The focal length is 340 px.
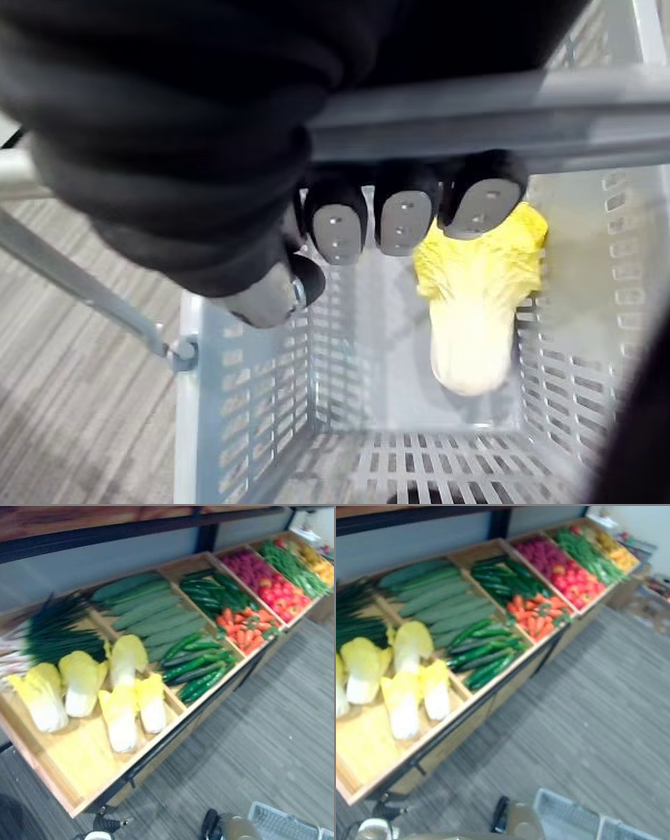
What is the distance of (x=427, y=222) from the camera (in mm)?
94

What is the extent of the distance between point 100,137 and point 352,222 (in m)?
0.06

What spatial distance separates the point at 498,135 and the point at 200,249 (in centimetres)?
6.6

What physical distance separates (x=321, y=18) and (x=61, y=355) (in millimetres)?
943

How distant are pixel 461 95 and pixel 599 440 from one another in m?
0.20

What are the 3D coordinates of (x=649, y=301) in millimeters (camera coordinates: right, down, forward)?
(136, 21, 145)

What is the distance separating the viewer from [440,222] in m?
0.11

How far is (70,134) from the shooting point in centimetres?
4.4

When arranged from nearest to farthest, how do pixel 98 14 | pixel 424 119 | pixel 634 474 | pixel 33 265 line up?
1. pixel 98 14
2. pixel 424 119
3. pixel 33 265
4. pixel 634 474

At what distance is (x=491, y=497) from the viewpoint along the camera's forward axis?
0.18m

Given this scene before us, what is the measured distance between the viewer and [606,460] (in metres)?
0.16

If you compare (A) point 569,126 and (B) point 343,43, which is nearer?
(B) point 343,43

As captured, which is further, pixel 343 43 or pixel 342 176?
pixel 342 176

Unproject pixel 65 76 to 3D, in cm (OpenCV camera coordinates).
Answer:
(-3.1, -2.0, 3.9)

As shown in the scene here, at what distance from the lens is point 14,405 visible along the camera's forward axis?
2.274 ft

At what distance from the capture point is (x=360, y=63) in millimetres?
53

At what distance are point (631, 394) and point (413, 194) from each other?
15.9 centimetres

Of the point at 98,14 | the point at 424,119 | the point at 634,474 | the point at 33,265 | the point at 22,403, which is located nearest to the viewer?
the point at 98,14

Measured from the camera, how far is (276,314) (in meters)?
0.10

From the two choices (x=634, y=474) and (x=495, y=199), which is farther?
(x=634, y=474)

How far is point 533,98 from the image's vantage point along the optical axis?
0.07m

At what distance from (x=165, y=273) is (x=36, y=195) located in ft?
0.18

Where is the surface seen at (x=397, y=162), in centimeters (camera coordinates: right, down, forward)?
(1.5, -2.2, 8.4)
